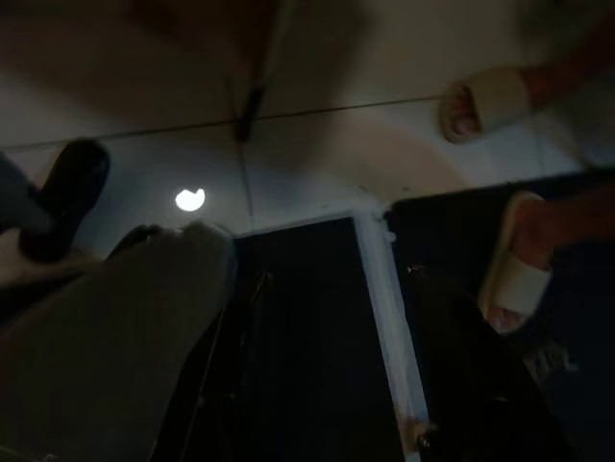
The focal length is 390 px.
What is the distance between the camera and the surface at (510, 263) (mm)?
Close to 676 mm.

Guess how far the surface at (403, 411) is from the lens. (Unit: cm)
About 67.3 cm from the camera.

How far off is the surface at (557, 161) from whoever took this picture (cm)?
Around 79.8 cm.

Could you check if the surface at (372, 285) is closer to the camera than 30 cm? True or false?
False

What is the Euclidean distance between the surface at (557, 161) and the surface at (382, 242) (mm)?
433 mm

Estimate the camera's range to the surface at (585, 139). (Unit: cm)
That's 82.4 cm.

